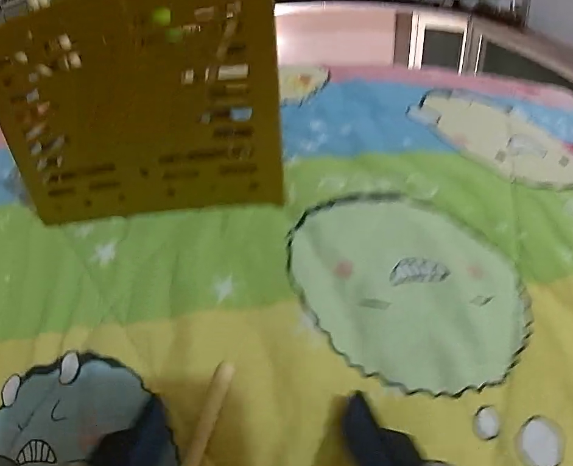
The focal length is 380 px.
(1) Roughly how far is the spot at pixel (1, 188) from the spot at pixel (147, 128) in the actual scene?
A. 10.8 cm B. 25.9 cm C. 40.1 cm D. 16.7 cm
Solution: D.
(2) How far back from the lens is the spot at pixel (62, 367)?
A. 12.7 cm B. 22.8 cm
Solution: A.
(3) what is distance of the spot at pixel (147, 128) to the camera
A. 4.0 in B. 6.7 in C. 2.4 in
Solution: B.
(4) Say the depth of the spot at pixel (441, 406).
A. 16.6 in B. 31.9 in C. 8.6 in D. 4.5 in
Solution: D.
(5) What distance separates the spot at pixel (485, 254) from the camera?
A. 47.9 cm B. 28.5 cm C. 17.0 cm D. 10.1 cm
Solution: C.
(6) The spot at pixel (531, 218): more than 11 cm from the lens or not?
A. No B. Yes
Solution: B.
